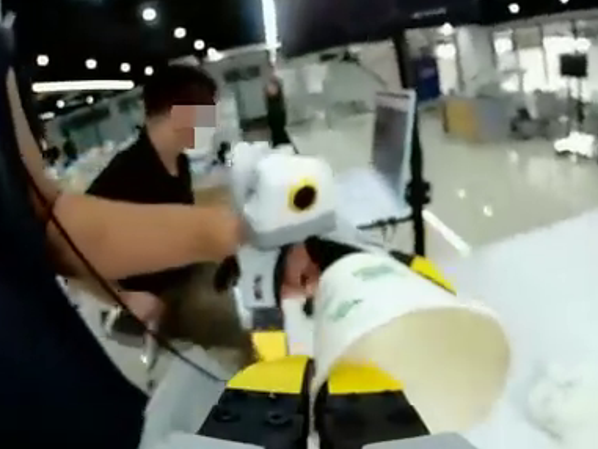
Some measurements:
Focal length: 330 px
**Question:** Which of the spot at pixel (579, 333) and the spot at pixel (512, 156) is at the greater distance from the camera?
**Answer:** The spot at pixel (512, 156).

**Question:** Does the spot at pixel (234, 82) or the spot at pixel (495, 441) sit farther from the camera?
**Answer:** The spot at pixel (234, 82).

**Question:** In three-dimensional space, how far apart are the spot at pixel (499, 284) and the spot at pixel (539, 43)? No need to be exact. Write numbers in words.
**Answer:** Five hundred ninety-three centimetres.

